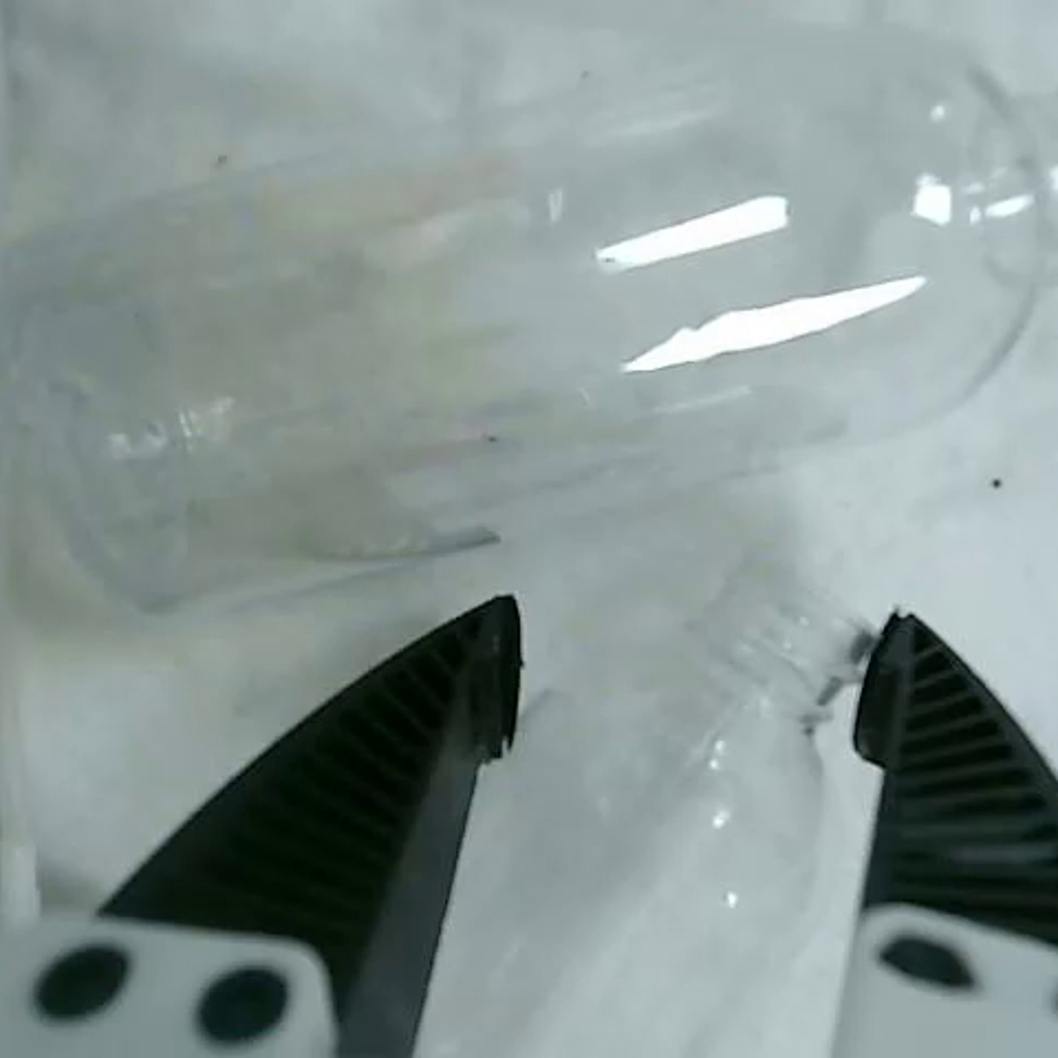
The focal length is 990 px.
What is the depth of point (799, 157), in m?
0.134
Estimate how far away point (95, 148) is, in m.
0.126
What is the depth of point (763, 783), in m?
0.144
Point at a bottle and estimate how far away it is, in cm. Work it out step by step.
Pixel: (750, 254)
Opposite edges: (554, 101), (660, 490)
Apparent size = sqrt((660 - 554)^2 + (490 - 101)^2) = 403 px
Real size ≈ 5.4 cm
Distance = focal length * real size / apparent size = 990 * 5.4 / 403 = 13.3 cm
